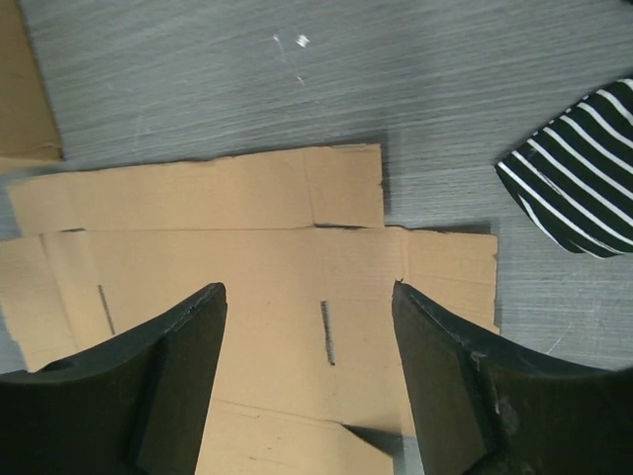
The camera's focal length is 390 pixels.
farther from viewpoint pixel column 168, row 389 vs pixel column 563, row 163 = Pixel column 563, row 163.
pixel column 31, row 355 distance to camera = 51 cm.
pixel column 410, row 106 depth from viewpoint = 24 cm.
